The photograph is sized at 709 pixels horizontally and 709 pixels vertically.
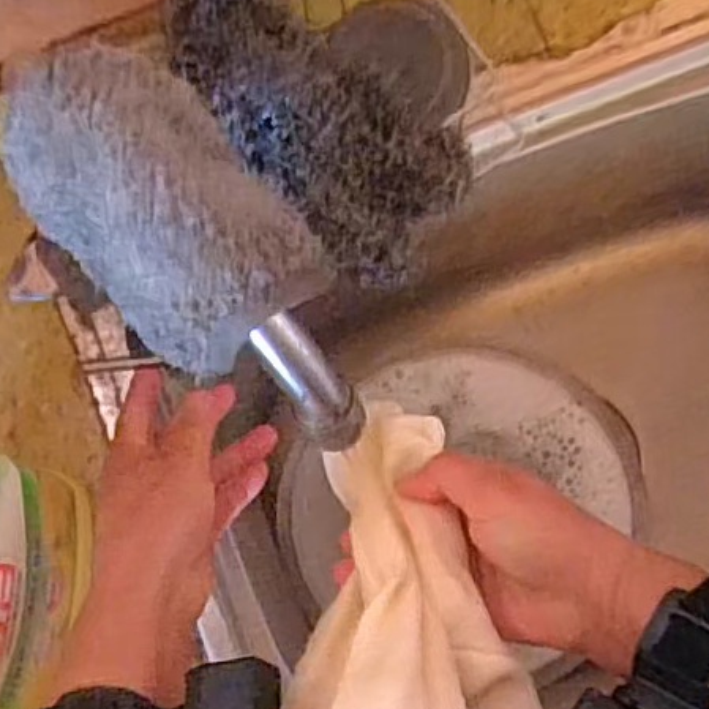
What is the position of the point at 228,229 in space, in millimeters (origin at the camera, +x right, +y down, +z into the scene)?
(-34, -32, 259)

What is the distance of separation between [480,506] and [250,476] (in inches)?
5.75

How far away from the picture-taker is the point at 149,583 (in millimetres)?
369

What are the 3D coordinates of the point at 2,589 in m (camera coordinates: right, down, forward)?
(-0.153, 0.103, 0.386)

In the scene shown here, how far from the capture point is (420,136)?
0.42 m

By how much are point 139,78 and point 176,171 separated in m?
0.04

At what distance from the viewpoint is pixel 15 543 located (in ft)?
1.31

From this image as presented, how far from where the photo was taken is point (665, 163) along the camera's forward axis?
2.135ft

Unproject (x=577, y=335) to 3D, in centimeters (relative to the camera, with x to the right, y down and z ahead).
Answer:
(17.7, -1.1, 73.0)

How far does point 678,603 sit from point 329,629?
143 mm

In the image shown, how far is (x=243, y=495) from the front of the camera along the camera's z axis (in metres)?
0.47

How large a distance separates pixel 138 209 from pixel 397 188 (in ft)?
0.56

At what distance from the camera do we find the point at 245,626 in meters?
0.49

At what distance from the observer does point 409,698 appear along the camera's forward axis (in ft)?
1.04

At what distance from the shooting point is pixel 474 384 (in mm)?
656

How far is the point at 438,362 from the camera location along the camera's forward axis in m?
0.66
